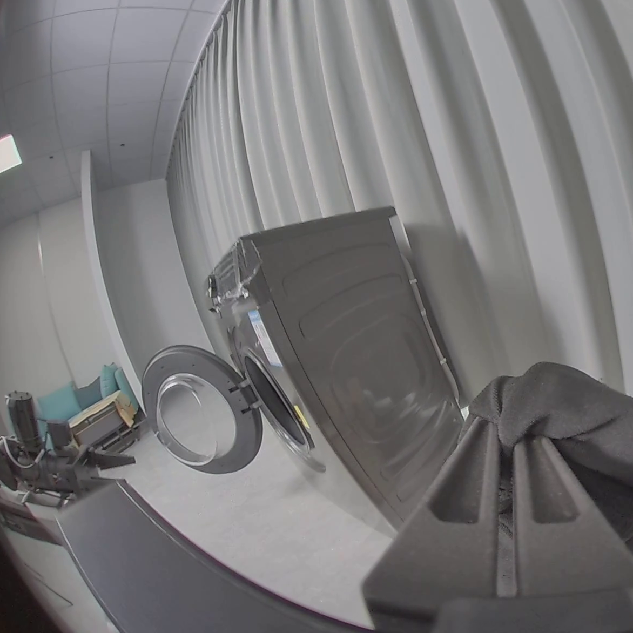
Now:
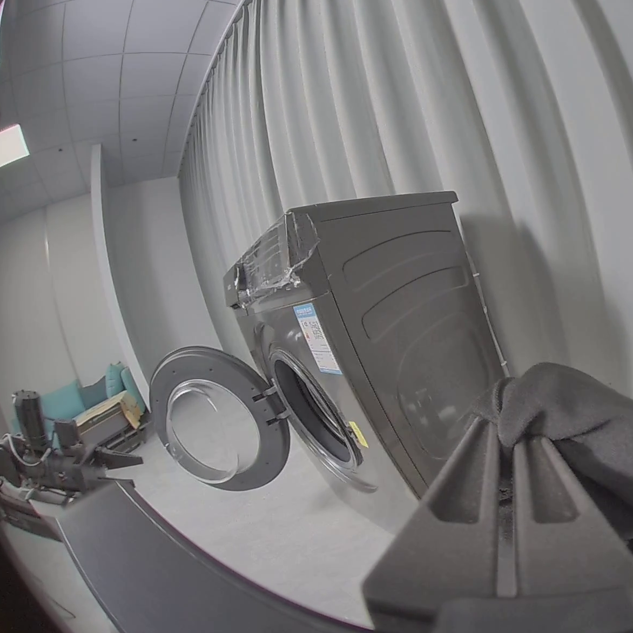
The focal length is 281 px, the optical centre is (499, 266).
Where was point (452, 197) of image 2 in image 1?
[391, 212]
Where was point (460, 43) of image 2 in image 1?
[407, 61]
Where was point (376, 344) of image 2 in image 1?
[311, 343]
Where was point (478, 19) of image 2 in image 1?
[418, 40]
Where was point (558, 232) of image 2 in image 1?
[490, 241]
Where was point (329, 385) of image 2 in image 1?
[279, 379]
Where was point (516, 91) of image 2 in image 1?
[450, 109]
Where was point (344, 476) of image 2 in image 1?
[303, 458]
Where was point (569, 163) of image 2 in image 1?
[502, 175]
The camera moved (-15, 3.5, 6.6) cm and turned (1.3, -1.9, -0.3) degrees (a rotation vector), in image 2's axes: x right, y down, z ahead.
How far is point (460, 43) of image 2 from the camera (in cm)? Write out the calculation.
Same point in image 1: (407, 61)
Lens distortion: too large to triangulate
Estimated depth ≈ 72.2 cm
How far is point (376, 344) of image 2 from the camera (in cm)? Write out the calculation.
Same point in image 1: (311, 343)
Lens distortion: too large to triangulate
Estimated depth ≈ 40.0 cm
